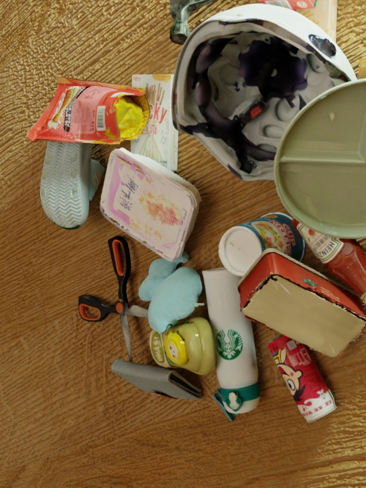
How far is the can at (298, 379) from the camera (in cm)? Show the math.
Opposite edges: (280, 335), (323, 417)
True span across the view ~ 13.7 cm
Span in the image = sqrt((323 - 280)**2 + (417 - 335)**2) = 93 px
Focal length ~ 620 px
Distance = focal length * true span / span in the image = 620 * 13.7 / 93 = 91.3 cm
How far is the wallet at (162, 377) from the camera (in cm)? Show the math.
Opposite edges: (113, 372), (200, 390)
True span across the view ~ 14.9 cm
Span in the image = sqrt((200 - 113)**2 + (390 - 372)**2) = 89 px
Distance = focal length * true span / span in the image = 620 * 14.9 / 89 = 103.8 cm
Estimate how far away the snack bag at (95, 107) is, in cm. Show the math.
Opposite edges: (42, 113), (148, 118)
True span across the view ~ 17.6 cm
Span in the image = sqrt((148 - 42)**2 + (118 - 113)**2) = 106 px
Distance = focal length * true span / span in the image = 620 * 17.6 / 106 = 102.9 cm
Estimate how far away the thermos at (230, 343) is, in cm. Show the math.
Opposite edges: (218, 267), (233, 420)
True span across the view ~ 23.8 cm
Span in the image = sqrt((233 - 218)**2 + (420 - 267)**2) = 154 px
Distance = focal length * true span / span in the image = 620 * 23.8 / 154 = 95.8 cm
